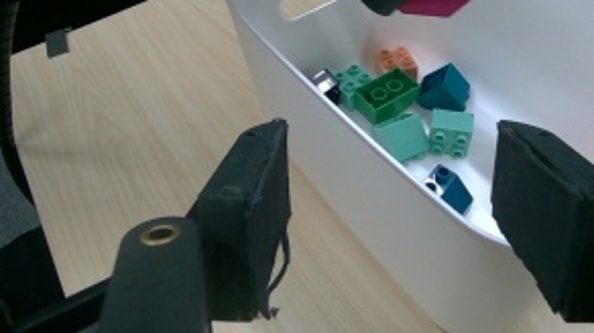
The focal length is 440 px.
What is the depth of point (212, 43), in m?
0.469
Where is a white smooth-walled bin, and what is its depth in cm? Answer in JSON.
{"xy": [586, 61], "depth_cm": 28.9}
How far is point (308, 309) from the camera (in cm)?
28.4
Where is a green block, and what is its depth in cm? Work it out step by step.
Pixel: (387, 94)
Endpoints: (360, 111), (414, 81)
Size in pixels = √((414 - 360)² + (111 - 81)²) = 62 px
True size ≈ 5.2 cm
Depth = focal length × true size / size in pixels = 440 × 5.2 / 62 = 36.9 cm
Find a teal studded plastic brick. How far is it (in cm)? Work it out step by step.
Pixel: (450, 135)
Endpoints: (449, 152), (453, 112)
Size in pixels = √((453 - 449)² + (152 - 112)²) = 40 px
True size ≈ 3.2 cm
Depth = focal length × true size / size in pixels = 440 × 3.2 / 40 = 35.2 cm
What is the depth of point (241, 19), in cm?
25.0
